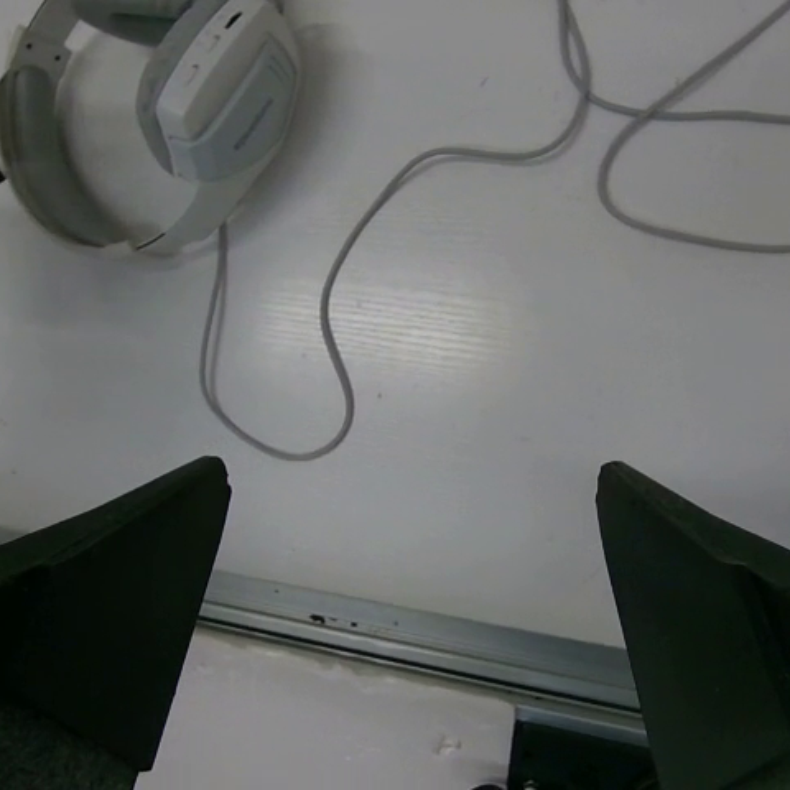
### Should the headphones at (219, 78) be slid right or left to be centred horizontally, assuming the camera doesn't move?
right

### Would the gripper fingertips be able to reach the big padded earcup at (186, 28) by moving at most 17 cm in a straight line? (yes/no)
no

